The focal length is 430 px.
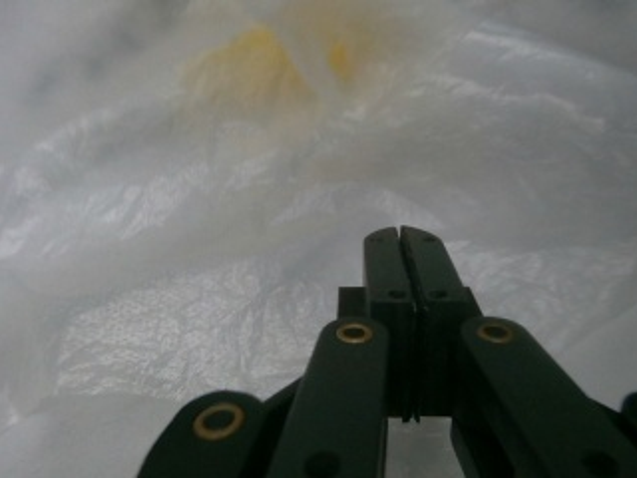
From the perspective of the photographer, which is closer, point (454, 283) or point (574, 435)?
point (574, 435)

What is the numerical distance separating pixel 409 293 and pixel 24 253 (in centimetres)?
12.6

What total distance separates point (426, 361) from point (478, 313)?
1.3cm

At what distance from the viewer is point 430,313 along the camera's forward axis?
7.8 cm

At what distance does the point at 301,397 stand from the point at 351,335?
0.059 feet

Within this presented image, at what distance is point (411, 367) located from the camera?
83mm

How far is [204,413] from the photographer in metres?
0.06

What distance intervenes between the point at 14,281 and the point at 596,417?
15.3 cm

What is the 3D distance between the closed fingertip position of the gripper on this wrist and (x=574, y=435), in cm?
6.6

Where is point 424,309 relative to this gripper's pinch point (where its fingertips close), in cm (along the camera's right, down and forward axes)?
(0.1, 0.6, -3.4)

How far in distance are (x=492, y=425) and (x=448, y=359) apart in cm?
2.0

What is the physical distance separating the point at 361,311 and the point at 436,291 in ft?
0.05

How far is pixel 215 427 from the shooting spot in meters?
0.06

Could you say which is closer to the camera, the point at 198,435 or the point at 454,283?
the point at 198,435

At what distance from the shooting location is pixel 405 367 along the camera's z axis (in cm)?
8.1

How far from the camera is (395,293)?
0.273 feet

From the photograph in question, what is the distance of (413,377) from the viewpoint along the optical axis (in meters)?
0.08

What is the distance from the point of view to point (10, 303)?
13.3 centimetres

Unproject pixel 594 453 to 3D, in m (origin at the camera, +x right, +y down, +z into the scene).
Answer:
(0.032, 0.025, 0.047)

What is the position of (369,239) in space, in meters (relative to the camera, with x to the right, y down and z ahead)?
(0.013, 0.000, 0.111)

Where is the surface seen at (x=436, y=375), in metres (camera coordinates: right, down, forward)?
(0.022, 0.026, 0.080)

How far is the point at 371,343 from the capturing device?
2.81 inches

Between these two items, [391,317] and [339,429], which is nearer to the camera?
[339,429]
